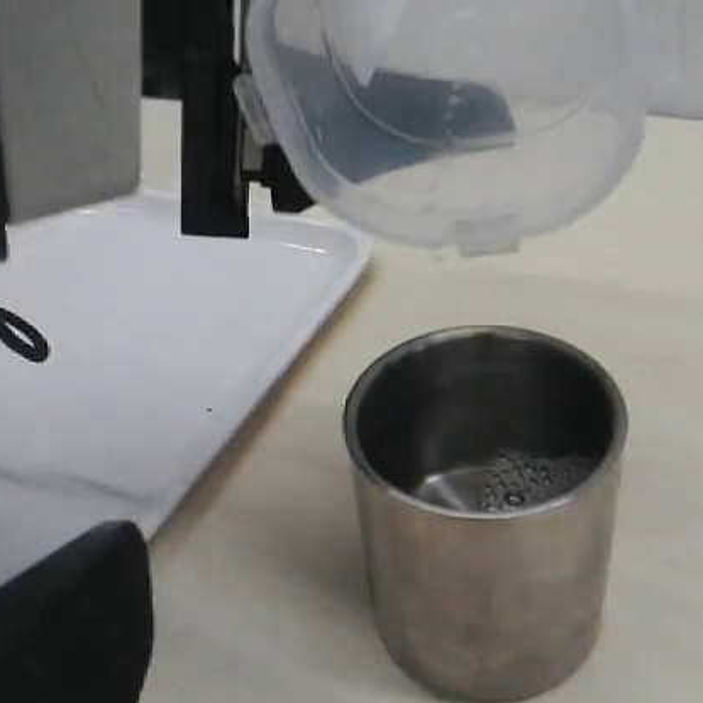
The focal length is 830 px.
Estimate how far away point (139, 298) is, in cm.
40.4
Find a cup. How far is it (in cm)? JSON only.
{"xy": [485, 432], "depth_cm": 25.3}
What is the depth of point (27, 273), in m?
0.426
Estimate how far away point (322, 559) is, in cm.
28.1
